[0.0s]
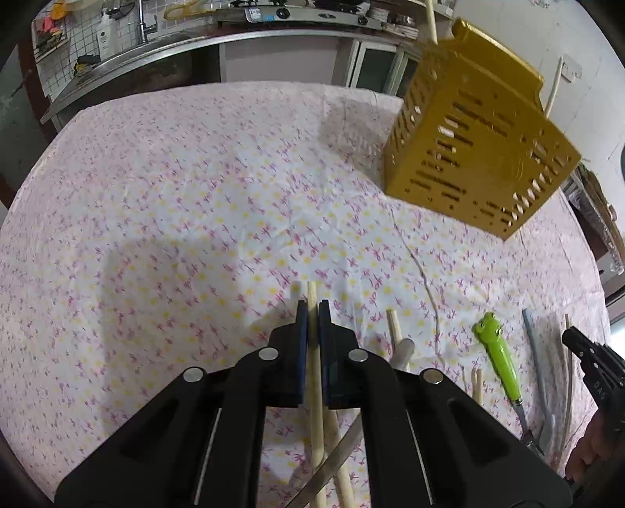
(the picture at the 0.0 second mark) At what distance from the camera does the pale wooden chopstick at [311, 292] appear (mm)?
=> 127
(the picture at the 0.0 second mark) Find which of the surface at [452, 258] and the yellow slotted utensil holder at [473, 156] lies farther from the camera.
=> surface at [452, 258]
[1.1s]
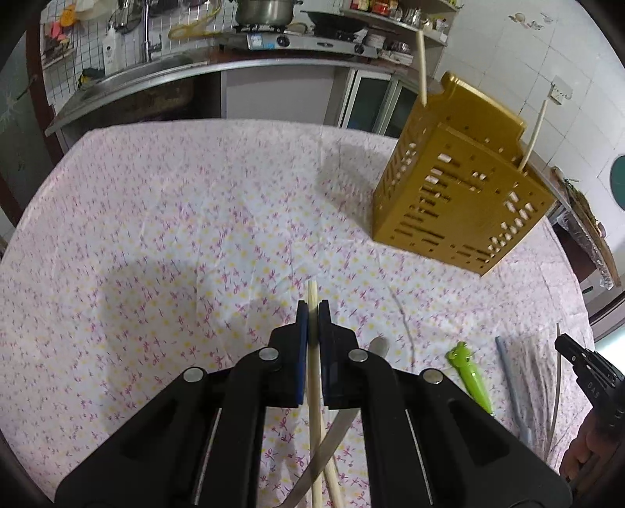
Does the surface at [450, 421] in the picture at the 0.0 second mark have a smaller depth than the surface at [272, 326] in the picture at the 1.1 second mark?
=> Yes
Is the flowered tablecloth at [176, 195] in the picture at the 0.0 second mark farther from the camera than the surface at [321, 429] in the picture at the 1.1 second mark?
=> Yes
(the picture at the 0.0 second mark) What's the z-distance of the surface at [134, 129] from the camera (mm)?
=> 195
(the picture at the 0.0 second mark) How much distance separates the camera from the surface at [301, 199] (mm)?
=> 171
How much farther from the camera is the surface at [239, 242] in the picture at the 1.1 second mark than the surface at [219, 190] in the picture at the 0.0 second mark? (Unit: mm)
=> 31
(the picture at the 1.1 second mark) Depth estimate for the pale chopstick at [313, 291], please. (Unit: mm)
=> 123
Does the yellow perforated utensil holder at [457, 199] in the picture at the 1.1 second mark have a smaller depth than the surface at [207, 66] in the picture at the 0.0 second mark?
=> Yes
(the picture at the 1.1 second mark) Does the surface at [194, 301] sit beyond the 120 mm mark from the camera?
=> Yes
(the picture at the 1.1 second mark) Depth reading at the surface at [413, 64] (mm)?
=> 1279
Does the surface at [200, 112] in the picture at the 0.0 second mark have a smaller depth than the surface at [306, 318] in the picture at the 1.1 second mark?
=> No
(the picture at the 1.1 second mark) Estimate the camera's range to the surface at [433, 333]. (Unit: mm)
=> 180
